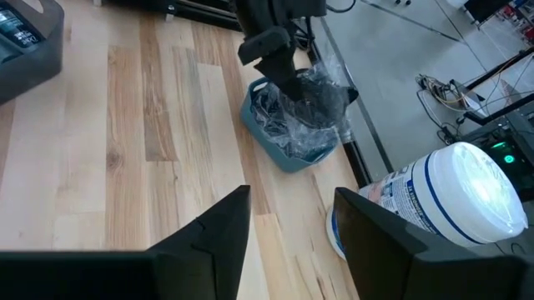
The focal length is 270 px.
What is the fingertip distance to the teal container @ [292, 165]?
30 centimetres.
